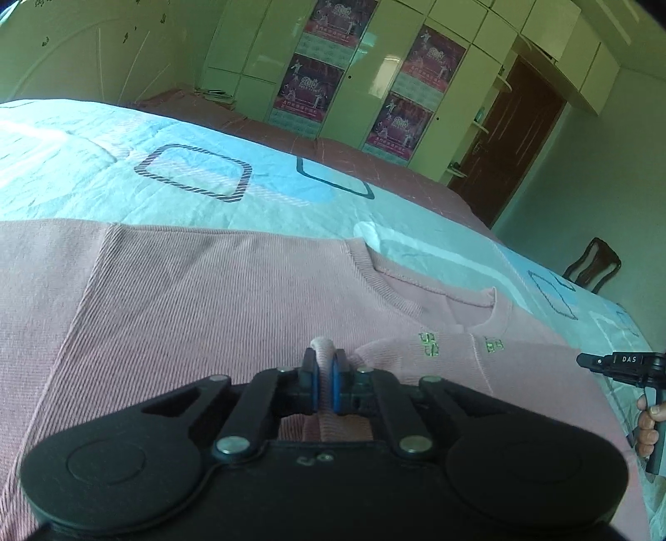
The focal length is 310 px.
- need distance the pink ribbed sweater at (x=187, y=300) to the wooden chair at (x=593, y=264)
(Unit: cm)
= 287
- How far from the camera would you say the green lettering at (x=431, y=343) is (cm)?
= 20
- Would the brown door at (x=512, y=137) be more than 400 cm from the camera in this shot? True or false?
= false
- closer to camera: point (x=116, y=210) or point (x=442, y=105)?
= point (x=116, y=210)
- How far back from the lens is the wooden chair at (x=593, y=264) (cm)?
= 187
